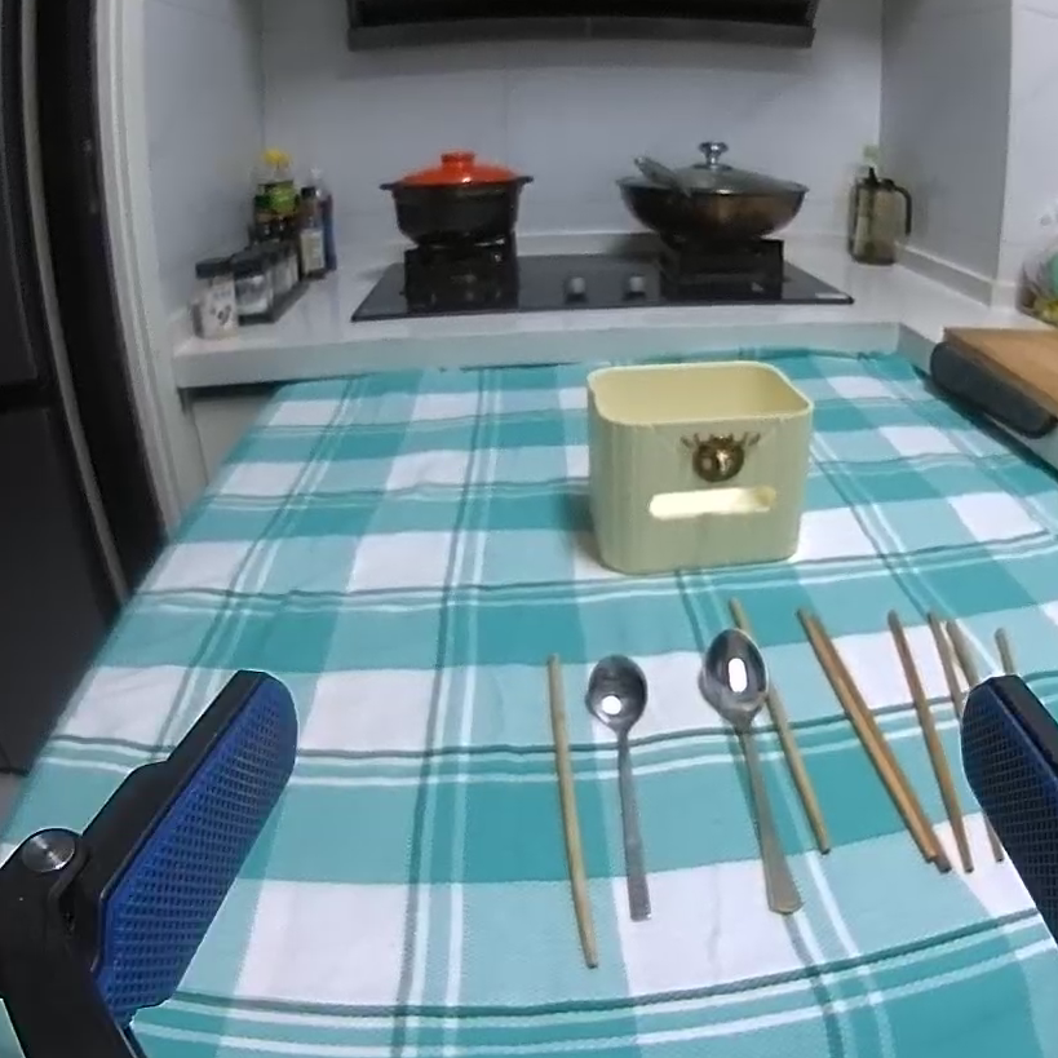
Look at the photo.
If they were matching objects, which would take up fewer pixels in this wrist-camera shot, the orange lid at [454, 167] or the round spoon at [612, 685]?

the orange lid

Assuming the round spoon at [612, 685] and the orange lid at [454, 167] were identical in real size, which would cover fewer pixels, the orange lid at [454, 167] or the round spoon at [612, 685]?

the orange lid

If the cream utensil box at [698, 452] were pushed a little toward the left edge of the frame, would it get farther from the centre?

no

